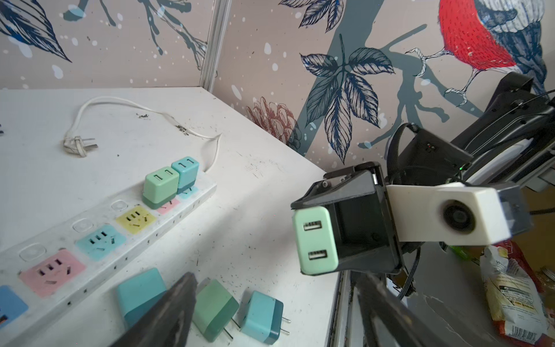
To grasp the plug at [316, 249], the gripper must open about 2.5cm.
